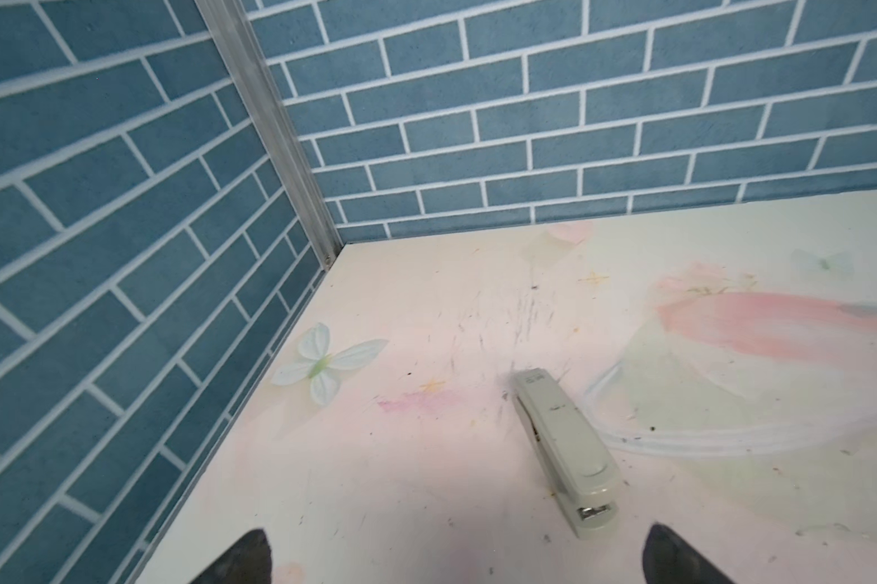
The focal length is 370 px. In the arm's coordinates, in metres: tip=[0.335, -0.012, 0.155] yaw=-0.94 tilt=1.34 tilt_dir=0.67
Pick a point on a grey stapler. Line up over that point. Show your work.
Grey stapler: at (567, 452)
Where the gripper would land: below the picture
Gap right in the picture ~ 0.053 m
Gap up in the picture ~ 0.080 m
Picture right, in the arm's axes = (cos(yaw), sin(yaw)) = (cos(-0.94), sin(-0.94)) = (0.590, -0.808)
Picture up, in the arm's axes = (-sin(yaw), cos(yaw)) = (0.808, 0.590)
Move = gap right * picture right + gap up * picture up = 0.053 * (0.590, -0.808) + 0.080 * (0.808, 0.590) = (0.096, 0.004) m
Target = tip + move = (0.335, -0.012) + (0.096, 0.004) = (0.431, -0.008) m
Distance to move = sqrt(0.096**2 + 0.004**2) = 0.096 m
Already lined up (within 0.02 m)? 0.096 >= 0.02, so no
